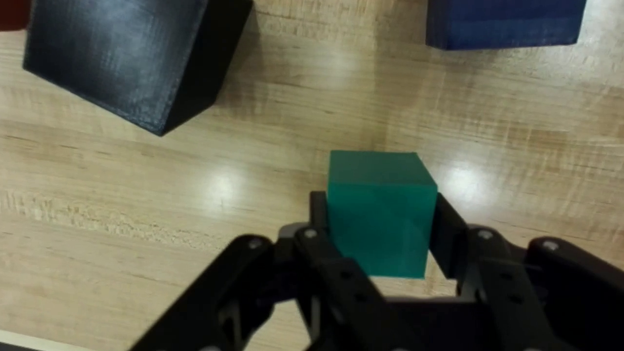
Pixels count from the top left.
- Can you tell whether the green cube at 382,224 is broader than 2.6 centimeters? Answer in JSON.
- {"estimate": true}
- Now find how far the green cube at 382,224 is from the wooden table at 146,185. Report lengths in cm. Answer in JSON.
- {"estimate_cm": 17.8}
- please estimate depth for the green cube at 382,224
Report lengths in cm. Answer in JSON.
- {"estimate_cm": 14.9}
